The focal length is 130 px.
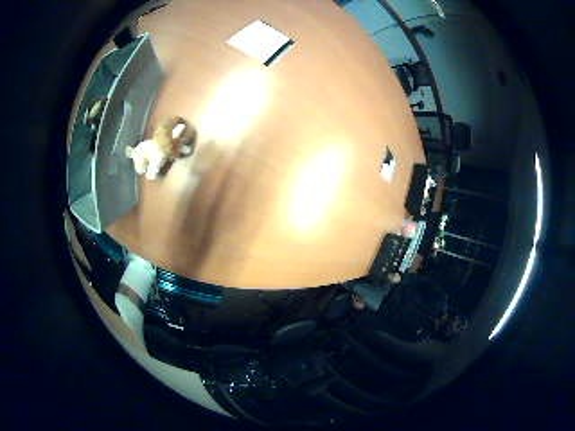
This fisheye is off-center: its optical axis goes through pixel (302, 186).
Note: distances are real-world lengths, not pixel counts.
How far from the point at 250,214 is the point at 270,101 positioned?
298 mm

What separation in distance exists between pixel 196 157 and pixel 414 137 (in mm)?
1397

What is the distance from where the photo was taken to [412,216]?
115.4cm

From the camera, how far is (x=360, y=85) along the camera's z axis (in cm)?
47.6

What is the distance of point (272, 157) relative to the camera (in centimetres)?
34.0

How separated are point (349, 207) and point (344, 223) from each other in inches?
2.79

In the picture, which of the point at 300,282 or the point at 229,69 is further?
the point at 300,282

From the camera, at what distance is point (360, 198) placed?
0.565 metres

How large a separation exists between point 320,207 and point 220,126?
14.80 inches

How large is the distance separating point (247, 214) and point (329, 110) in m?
0.405

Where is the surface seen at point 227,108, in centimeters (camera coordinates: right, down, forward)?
(-17.6, -17.2, 26.3)

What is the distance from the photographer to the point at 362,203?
1.902ft

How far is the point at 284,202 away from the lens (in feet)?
1.241

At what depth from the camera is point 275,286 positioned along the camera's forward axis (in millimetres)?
405

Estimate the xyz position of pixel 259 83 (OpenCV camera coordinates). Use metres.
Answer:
(-0.112, -0.254, 0.287)

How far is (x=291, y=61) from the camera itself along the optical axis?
31.6 cm

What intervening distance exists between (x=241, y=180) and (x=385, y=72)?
97.9 centimetres

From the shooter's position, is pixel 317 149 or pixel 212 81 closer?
pixel 212 81

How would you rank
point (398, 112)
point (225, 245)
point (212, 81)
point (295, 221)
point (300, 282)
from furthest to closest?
point (398, 112)
point (300, 282)
point (295, 221)
point (225, 245)
point (212, 81)

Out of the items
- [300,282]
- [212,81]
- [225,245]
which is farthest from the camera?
[300,282]

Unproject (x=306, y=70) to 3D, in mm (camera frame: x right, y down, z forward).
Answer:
(9, -349, 345)

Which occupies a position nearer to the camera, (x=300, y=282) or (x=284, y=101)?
(x=284, y=101)

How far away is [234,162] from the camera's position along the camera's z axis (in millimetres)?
294
